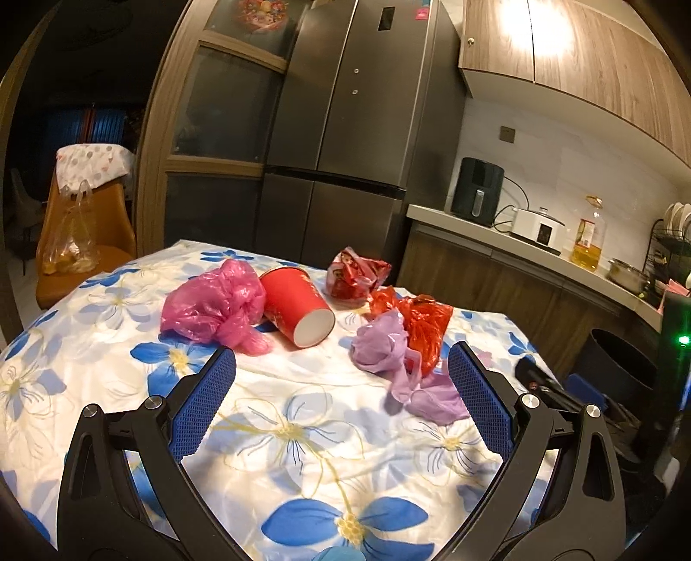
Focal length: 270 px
* **viewer distance to the red paper cup at (298,309) (cm):** 25.6
* **dist the surface at (449,462) to the red foil wrapper at (354,274) (cm):** 25.9
* **the crumpled pink bag at (216,304) z distance from camera (cm):** 22.2
* **the surface at (392,363) range from camera (cm):** 23.5
